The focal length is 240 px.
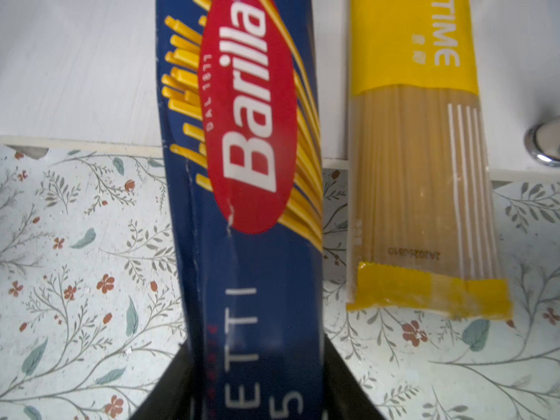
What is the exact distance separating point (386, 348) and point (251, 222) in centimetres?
19.8

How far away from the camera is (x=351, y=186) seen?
154mm

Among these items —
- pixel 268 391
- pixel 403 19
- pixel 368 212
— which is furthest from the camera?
pixel 403 19

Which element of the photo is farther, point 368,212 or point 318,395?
point 368,212

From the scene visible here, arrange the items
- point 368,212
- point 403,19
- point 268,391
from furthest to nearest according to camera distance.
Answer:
point 403,19 → point 368,212 → point 268,391

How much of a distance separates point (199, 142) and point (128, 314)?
0.213 metres

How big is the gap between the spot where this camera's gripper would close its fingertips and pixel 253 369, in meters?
0.034

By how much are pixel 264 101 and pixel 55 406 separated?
0.963 ft

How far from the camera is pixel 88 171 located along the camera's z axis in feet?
0.782

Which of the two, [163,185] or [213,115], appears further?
[163,185]

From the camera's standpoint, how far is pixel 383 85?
15.7 cm

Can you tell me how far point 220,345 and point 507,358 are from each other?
0.829 feet

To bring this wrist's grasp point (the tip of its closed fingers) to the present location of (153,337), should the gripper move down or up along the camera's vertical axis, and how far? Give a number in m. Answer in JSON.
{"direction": "down", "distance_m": 0.059}

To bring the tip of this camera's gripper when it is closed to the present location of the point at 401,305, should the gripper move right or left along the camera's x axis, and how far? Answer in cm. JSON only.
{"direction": "right", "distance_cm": 7.3}

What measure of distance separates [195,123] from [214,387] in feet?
0.225

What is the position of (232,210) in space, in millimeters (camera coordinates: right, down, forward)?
(-14, 0, 64)

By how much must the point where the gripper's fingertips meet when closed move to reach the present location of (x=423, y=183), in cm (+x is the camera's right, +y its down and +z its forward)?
(9.1, -6.3, 4.8)

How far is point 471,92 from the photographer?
15.8 cm

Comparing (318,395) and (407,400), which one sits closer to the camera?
(318,395)

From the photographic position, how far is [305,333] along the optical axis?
2.63 inches

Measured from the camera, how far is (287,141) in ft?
0.239

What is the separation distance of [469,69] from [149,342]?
12.24 inches

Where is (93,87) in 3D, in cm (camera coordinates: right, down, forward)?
(-16.1, -9.9, 18.7)

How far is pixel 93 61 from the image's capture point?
0.635 ft

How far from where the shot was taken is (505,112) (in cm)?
18.1

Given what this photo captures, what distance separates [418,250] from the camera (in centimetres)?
13.3

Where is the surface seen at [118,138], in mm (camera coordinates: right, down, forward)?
(-130, -54, 176)
